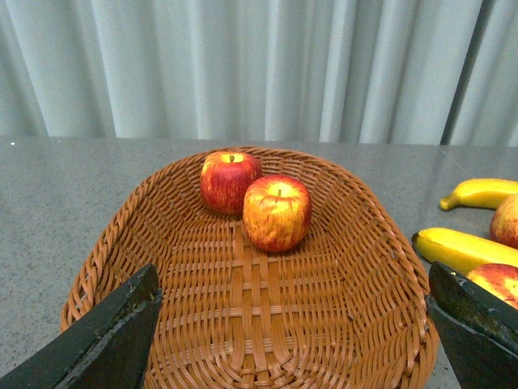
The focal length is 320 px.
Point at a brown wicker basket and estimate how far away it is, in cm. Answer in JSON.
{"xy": [326, 314], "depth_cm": 25.9}
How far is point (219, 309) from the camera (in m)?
0.264
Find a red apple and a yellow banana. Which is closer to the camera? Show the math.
Red apple: pixel (278, 200), depth ≈ 29.2 cm
Yellow banana: pixel (475, 192), depth ≈ 41.8 cm
Depths: 29.2 < 41.8
Answer: red apple
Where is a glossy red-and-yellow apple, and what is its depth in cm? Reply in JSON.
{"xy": [497, 279], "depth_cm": 23.6}
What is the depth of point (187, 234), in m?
0.348
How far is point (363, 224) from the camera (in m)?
0.299
